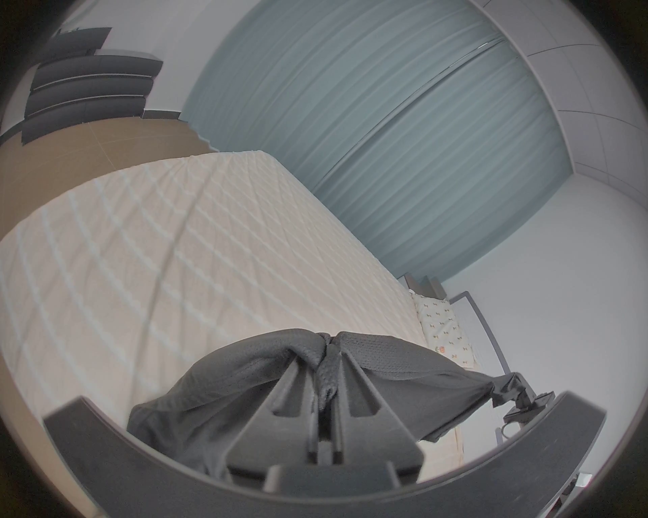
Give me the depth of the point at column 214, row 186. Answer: about 0.52 meters
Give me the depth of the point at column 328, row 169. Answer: about 1.36 meters
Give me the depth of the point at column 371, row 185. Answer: about 1.37 meters
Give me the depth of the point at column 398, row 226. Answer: about 1.50 meters
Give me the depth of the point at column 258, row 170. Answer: about 0.81 meters
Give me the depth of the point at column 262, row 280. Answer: about 0.46 meters
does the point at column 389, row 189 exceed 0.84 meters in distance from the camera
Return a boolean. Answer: true
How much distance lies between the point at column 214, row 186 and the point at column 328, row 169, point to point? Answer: about 1.06 meters
